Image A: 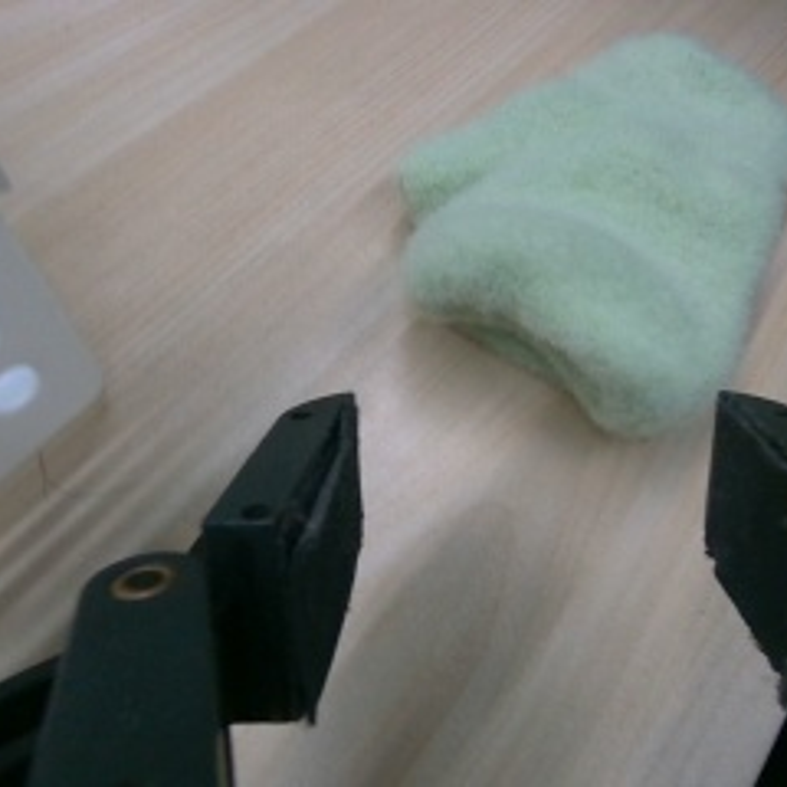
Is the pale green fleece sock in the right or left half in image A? right
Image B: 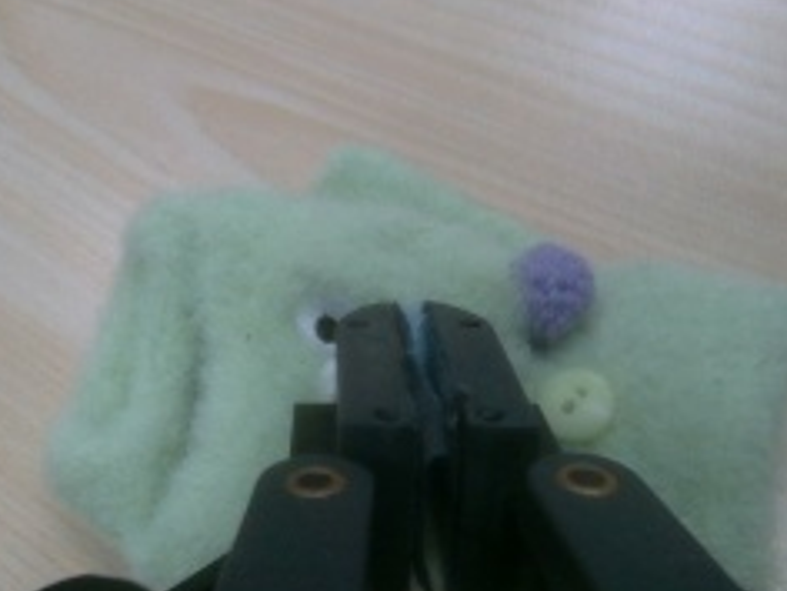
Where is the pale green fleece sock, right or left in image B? left
